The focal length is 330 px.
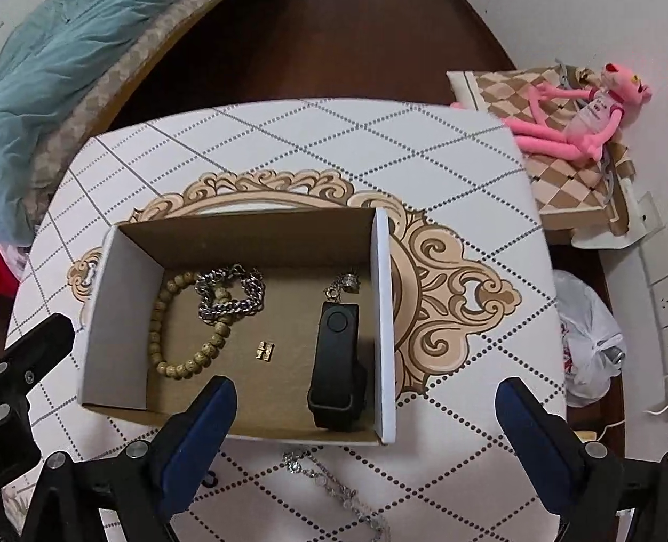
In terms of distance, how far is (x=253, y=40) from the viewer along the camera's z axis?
122.9 centimetres

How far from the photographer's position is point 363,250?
21.1cm

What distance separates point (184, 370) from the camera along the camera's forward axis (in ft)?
0.67

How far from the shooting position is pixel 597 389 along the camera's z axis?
44.7cm

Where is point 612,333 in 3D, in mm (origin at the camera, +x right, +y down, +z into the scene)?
(497, 107, 425)

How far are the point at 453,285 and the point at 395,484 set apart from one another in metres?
0.14

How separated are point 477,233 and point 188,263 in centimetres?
22.2

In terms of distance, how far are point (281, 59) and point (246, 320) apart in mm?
1268

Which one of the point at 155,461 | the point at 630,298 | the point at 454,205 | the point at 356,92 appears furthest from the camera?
the point at 356,92

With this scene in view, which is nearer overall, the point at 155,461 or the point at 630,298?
the point at 155,461

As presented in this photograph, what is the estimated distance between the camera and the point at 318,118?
0.998ft

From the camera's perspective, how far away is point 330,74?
104.1 centimetres

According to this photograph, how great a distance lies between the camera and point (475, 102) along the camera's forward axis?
0.61m

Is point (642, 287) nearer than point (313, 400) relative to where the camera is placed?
No

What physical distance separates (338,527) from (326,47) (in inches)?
57.94

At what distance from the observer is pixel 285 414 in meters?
0.20

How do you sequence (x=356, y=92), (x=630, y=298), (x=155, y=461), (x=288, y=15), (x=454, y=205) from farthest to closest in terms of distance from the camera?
1. (x=288, y=15)
2. (x=356, y=92)
3. (x=630, y=298)
4. (x=454, y=205)
5. (x=155, y=461)

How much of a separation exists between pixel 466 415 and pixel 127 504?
19.5 cm

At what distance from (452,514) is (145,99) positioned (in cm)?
157.7

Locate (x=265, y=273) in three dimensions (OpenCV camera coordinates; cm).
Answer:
(-4.9, 0.2, 23.4)

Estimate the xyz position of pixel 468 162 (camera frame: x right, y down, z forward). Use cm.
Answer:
(11.9, -10.0, 26.8)

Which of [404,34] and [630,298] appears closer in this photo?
[630,298]

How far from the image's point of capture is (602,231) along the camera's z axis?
0.48 meters
